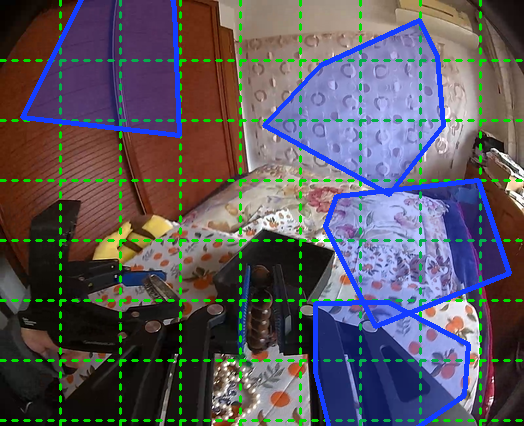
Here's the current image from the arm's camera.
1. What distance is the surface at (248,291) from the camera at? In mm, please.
About 95 millimeters
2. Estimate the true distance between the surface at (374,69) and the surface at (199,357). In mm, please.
About 2087 millimeters
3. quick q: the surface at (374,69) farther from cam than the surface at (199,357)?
Yes
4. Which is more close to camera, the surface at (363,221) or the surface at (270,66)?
The surface at (363,221)
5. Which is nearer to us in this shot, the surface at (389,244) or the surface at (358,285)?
The surface at (358,285)
